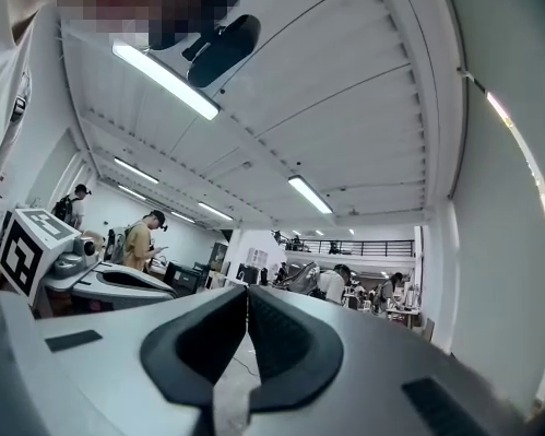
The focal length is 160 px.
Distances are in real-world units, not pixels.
> Distance of the spot at pixel <223, 248> relative to the spot at pixel <224, 186>?
Approximately 2.74 m
> What depth does the camera see the spot at pixel <120, 85> at?
Approximately 1.24 m
> Distance of the spot at pixel <143, 208> from the lens?
Approximately 4.48 m
> Which one is closer to the lens, the spot at pixel <184, 234> or the spot at pixel <123, 71>, in this image?
The spot at pixel <123, 71>
> what's the real distance the spot at pixel <123, 71> to the spot at pixel <122, 104>
Approximately 0.71 m
> Which sits further from the lens, the spot at pixel <223, 248> or the spot at pixel <122, 104>?
The spot at pixel <223, 248>
> Tell me if the spot at pixel <224, 186> is nearer to the camera than 2.6 m. Write 1 for yes and 0 for no.
0
> Between the spot at pixel <184, 234> and the spot at pixel <120, 85>, how far is it?
Approximately 4.55 m
